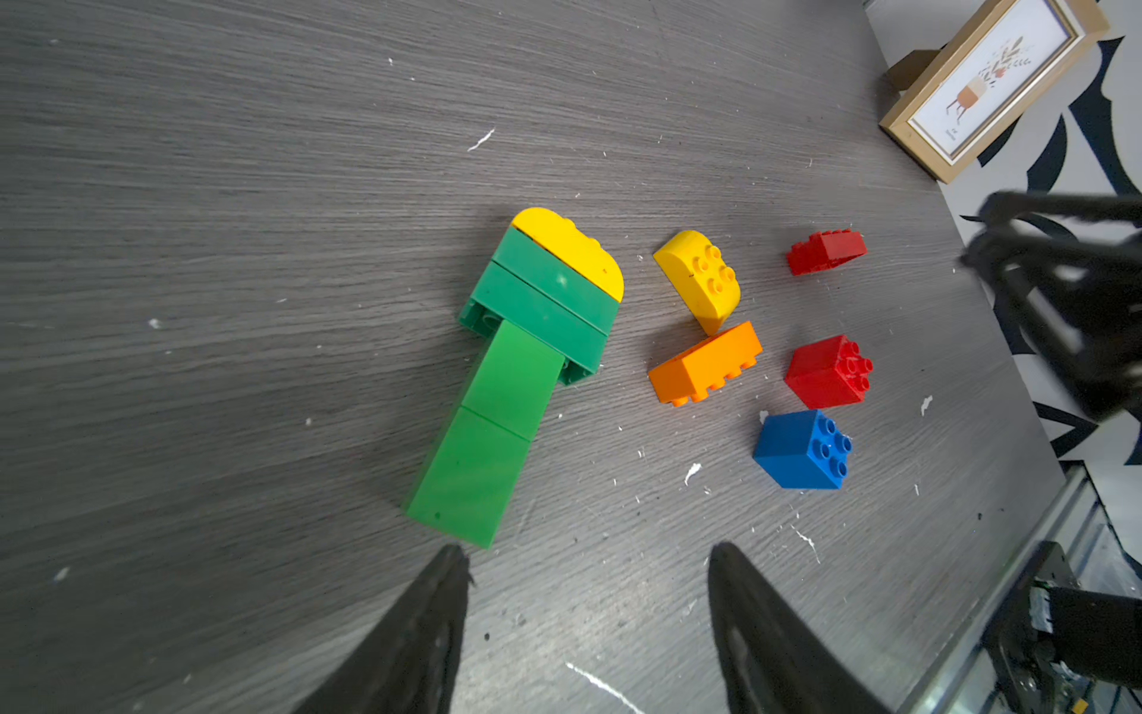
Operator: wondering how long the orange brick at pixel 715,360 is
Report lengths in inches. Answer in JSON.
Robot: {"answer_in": 2.7}
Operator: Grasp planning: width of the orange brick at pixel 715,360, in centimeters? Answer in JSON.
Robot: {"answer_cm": 2.7}
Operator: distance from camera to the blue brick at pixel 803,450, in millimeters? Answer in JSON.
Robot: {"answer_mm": 229}
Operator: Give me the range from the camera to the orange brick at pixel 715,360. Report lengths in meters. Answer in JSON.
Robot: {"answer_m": 0.217}
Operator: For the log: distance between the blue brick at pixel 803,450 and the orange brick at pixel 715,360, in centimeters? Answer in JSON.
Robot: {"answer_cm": 7.4}
